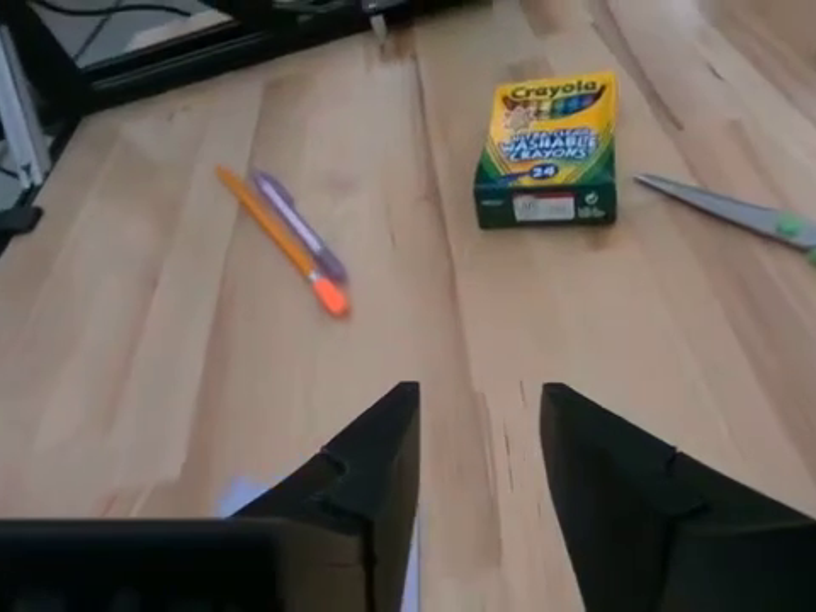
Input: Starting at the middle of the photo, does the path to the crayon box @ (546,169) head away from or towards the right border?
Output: Towards.
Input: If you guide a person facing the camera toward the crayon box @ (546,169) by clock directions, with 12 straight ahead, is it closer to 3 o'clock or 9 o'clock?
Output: 9 o'clock.
